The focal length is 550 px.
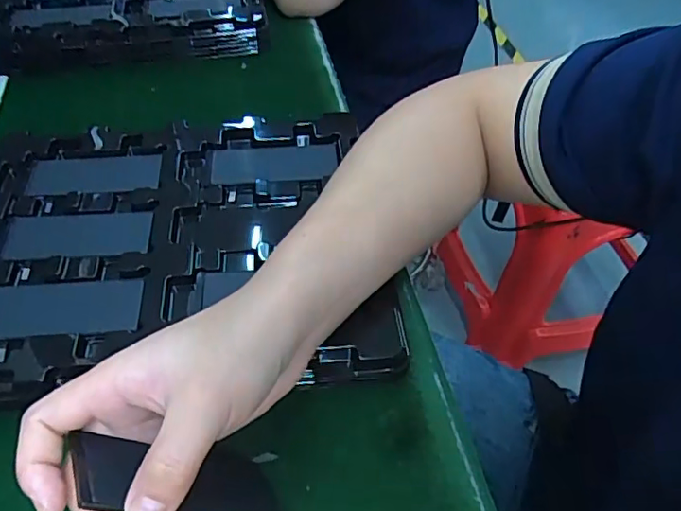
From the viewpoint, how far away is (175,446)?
0.190m

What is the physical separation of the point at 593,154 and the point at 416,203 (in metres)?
0.089

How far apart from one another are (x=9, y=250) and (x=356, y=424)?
24.0cm

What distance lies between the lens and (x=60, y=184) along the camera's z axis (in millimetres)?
375

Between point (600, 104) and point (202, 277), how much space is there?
234 millimetres

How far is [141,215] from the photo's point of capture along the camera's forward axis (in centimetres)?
35.6

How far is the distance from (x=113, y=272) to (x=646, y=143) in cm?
29.1

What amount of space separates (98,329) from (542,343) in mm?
943

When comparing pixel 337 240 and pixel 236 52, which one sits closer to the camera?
pixel 337 240

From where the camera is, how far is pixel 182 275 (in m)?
0.325

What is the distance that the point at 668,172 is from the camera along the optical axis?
25.8 centimetres

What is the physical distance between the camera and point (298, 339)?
0.244m

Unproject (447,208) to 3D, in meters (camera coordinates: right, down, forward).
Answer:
(0.062, -0.027, 0.326)

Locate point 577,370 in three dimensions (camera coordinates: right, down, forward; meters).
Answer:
(0.445, 0.218, 1.079)

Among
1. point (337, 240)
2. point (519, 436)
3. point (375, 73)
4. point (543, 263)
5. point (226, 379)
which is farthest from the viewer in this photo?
point (543, 263)

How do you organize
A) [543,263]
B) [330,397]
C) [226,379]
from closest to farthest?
[226,379] → [330,397] → [543,263]

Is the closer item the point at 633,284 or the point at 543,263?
the point at 633,284

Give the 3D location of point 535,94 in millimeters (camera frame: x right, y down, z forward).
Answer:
(107, -89, 314)

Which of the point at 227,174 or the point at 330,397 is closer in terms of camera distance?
the point at 330,397

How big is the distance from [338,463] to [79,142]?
0.986ft

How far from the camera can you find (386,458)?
0.284 metres

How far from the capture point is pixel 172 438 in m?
0.191

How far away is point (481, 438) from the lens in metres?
0.516
